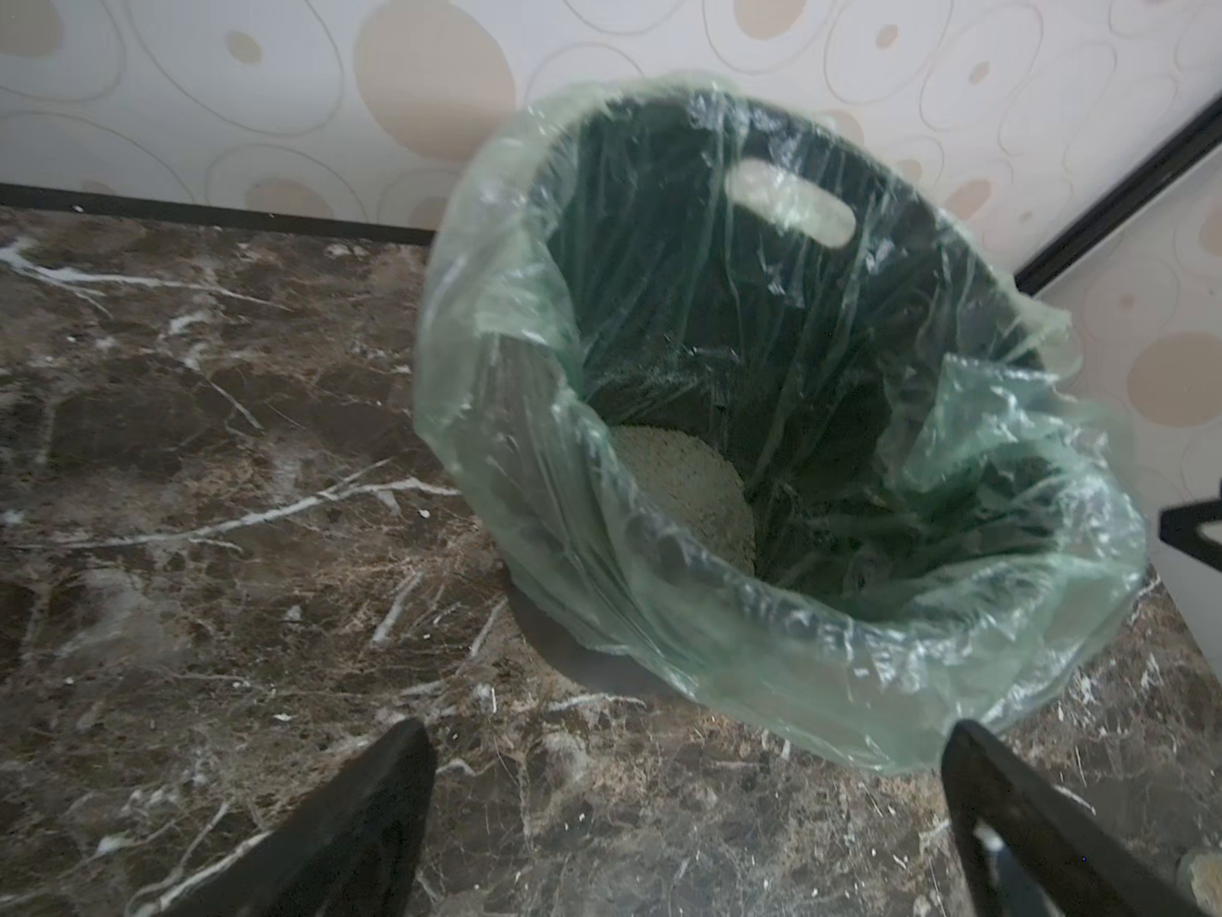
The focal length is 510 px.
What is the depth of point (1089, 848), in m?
0.062
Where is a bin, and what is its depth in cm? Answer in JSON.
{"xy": [832, 277], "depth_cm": 25.3}
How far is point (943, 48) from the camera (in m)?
0.440
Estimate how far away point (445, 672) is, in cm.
30.0
